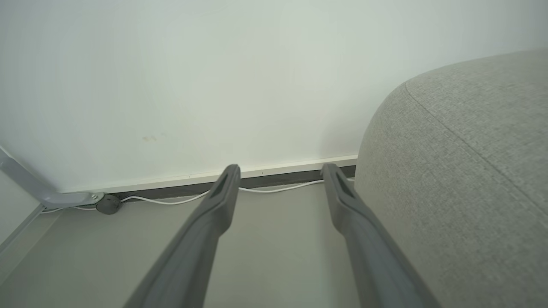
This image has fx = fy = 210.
### If you measured from the camera, would the seat at (462,171) or the spot at pixel (322,152) be closer? Answer in a sentence.
Between the seat at (462,171) and the spot at pixel (322,152), the one more in the foreground is the seat at (462,171).

### What's the z-distance of the spot at pixel (156,168) from the camera? No need to be exact. Answer in a sentence.
The estimated depth of the spot at pixel (156,168) from the camera is 526 mm.

### Is the spot at pixel (187,147) or the spot at pixel (444,127) the nearer one? Answer in a sentence.
Between the spot at pixel (187,147) and the spot at pixel (444,127), the one that comes first in depth is the spot at pixel (444,127).

### Say the depth of the spot at pixel (199,164). No need to be exact. Answer in a sentence.
The range from the camera to the spot at pixel (199,164) is 517 mm.

### Is it the case that the spot at pixel (475,176) lies farther from the camera than the spot at pixel (431,75)?
no

